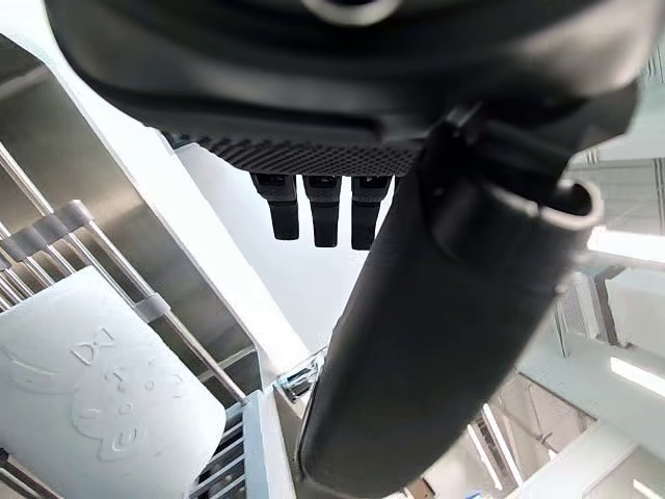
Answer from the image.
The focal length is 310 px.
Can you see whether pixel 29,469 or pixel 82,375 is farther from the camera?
pixel 82,375
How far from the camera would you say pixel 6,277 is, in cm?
19.8
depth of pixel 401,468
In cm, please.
7.3
